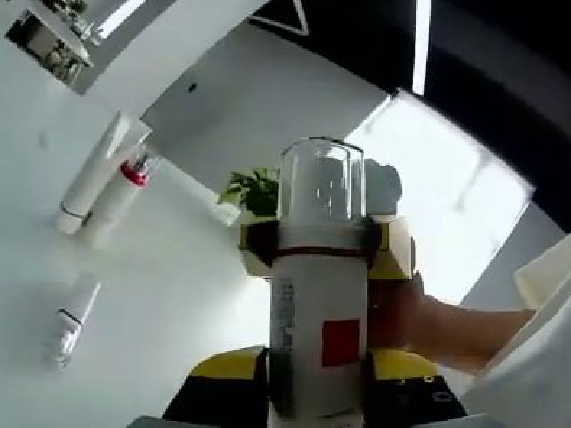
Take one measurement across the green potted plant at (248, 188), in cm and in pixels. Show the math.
Actual size: about 16.5 cm
Edges: (248, 172), (248, 211)
Apparent size = 211 - 172 = 39 px
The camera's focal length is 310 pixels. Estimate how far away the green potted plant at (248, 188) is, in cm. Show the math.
Depth = focal length * actual size / apparent size = 310 * 16.5 / 39 = 131.2 cm
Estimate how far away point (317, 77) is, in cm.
309.8
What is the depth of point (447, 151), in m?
2.661
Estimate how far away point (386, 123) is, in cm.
284.4
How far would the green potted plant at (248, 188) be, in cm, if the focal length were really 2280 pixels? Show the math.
Depth = focal length * actual size / apparent size = 2280 * 16.5 / 39 = 964.6 cm
